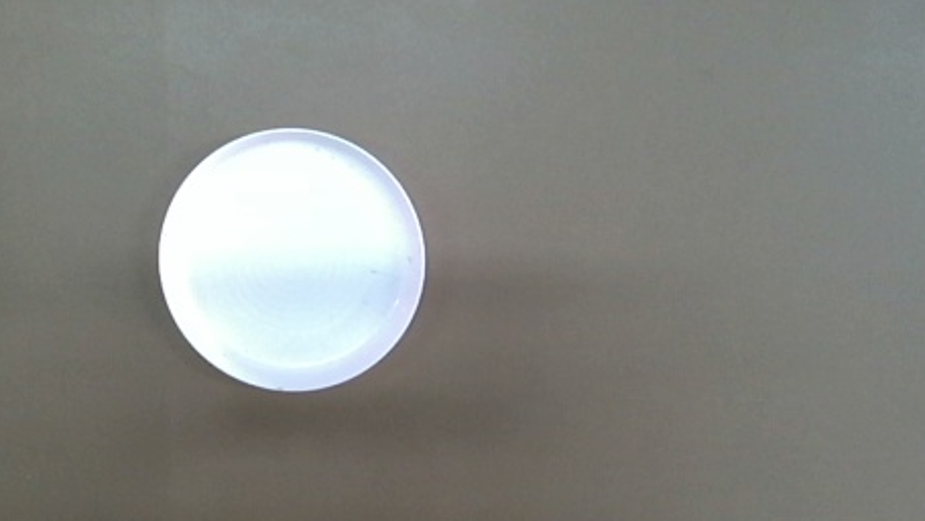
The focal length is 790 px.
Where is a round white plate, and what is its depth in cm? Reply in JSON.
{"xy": [293, 265], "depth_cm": 56.6}
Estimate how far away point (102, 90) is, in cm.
53.1
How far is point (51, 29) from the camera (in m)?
0.519
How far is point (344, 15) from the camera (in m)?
0.523
